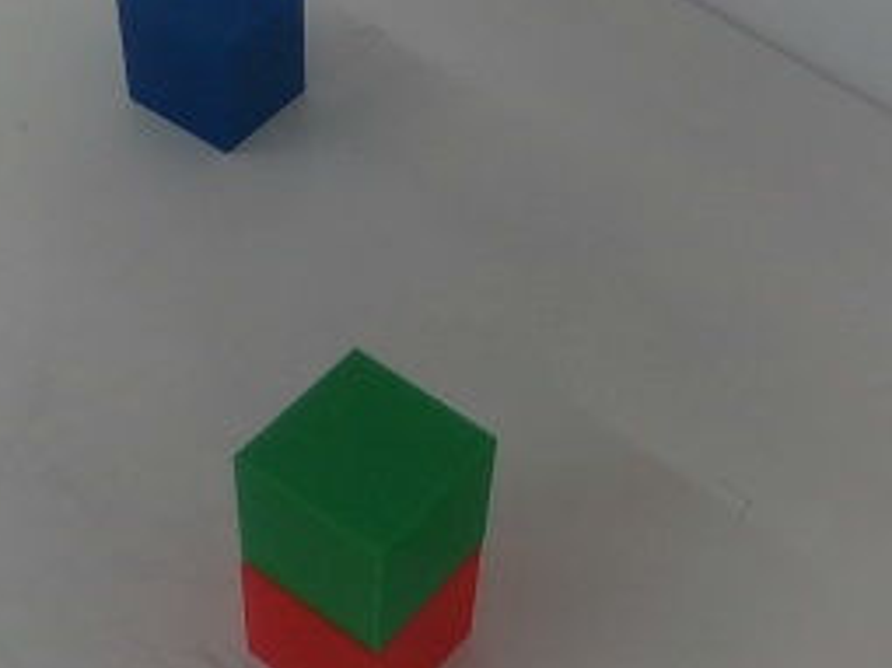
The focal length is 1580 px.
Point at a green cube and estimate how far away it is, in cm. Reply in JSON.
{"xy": [362, 477], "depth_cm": 40.3}
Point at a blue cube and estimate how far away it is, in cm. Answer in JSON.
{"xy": [208, 12], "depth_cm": 58.9}
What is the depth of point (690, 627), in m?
0.506
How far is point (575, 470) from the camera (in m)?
0.541
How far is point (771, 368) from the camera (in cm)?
58.0
